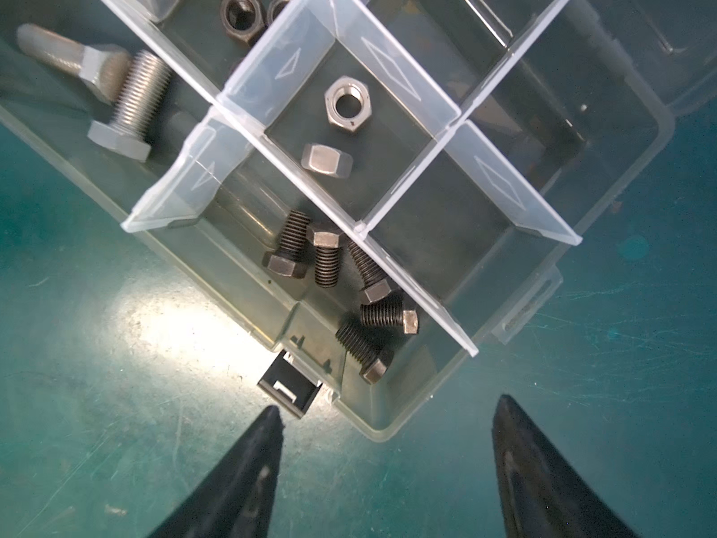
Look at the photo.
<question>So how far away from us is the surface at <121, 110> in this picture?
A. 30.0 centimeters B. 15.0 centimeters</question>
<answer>B</answer>
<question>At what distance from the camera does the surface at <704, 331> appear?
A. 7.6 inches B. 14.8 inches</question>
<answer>A</answer>
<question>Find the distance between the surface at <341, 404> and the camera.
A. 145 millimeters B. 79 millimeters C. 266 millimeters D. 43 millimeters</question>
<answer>A</answer>
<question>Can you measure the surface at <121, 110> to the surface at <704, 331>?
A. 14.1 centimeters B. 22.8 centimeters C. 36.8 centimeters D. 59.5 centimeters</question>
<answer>C</answer>
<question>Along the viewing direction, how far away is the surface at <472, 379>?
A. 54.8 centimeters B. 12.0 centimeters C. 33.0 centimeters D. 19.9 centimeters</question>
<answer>D</answer>
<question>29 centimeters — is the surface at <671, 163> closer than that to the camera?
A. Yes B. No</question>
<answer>A</answer>
